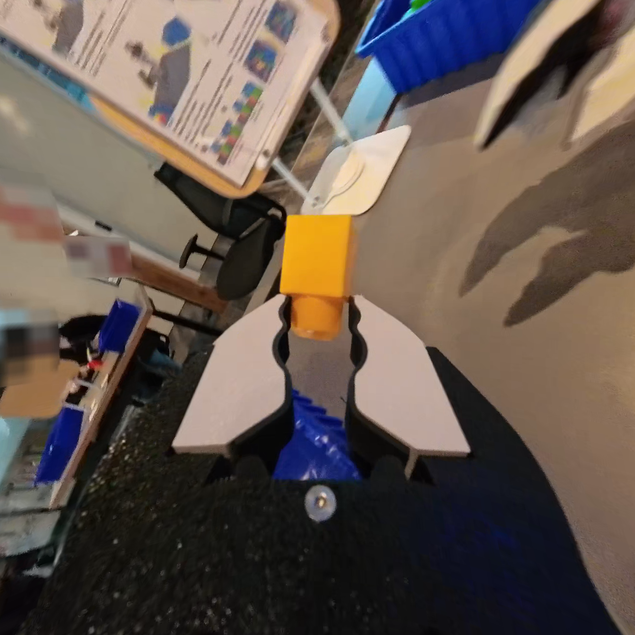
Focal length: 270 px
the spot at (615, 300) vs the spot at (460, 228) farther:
spot at (460, 228)
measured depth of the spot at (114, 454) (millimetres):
61
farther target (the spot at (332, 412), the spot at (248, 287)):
spot at (248, 287)
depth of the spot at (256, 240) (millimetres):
1508
